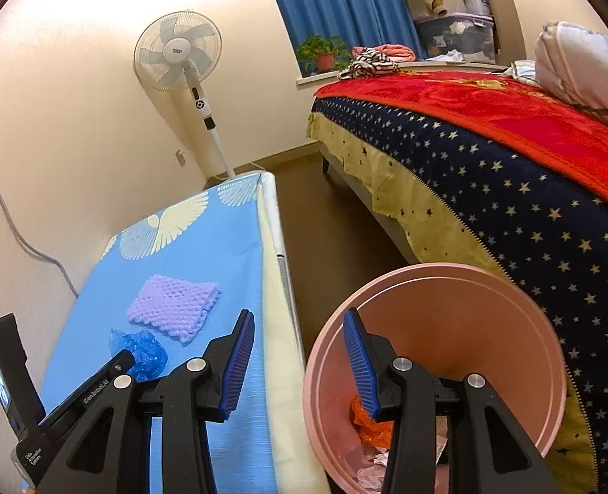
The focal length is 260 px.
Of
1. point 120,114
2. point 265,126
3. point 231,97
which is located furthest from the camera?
point 265,126

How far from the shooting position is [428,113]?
29.5 centimetres

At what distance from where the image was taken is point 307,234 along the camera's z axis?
992mm

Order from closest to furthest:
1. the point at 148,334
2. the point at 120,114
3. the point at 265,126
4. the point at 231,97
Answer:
1. the point at 148,334
2. the point at 120,114
3. the point at 231,97
4. the point at 265,126

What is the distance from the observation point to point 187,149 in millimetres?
1330

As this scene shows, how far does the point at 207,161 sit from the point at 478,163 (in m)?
1.560

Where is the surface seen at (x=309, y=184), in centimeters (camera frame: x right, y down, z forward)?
(3.0, -32.0, 129.6)

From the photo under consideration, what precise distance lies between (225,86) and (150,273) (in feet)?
4.309

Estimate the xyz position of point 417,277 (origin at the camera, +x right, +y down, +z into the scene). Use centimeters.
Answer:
(12.4, 3.2, 26.0)

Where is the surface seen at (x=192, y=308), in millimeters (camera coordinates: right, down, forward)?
(-129, 71, 272)

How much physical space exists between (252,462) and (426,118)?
430 millimetres

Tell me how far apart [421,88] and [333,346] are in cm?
49.8

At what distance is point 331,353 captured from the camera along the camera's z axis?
22.4 centimetres

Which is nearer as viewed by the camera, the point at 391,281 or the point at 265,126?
the point at 391,281

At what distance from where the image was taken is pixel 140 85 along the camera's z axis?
2.843 feet

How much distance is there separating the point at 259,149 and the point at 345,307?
147.7 cm

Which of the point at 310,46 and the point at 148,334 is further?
the point at 310,46

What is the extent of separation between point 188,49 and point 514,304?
1371 mm

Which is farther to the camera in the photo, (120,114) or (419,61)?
(419,61)

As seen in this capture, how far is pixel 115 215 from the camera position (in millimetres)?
613

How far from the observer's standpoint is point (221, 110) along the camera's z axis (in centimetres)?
131.3

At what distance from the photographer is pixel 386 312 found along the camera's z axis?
0.874 ft

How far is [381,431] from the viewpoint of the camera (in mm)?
284
